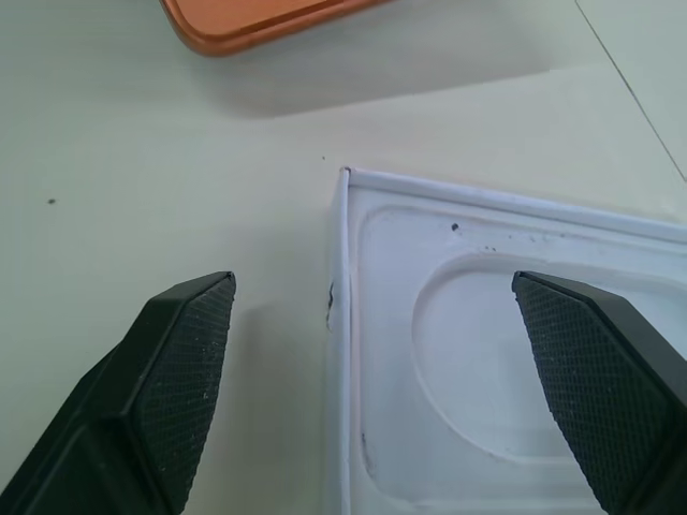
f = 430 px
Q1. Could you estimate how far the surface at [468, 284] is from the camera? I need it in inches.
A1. 5.1

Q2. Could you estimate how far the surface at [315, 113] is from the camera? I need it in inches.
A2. 6.1

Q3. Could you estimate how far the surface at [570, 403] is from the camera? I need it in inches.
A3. 3.0

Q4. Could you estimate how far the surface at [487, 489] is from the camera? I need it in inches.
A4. 4.2

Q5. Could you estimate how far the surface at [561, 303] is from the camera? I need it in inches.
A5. 3.2

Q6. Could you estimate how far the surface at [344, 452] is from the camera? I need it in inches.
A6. 3.8

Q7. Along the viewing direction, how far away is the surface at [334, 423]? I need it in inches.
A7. 4.1

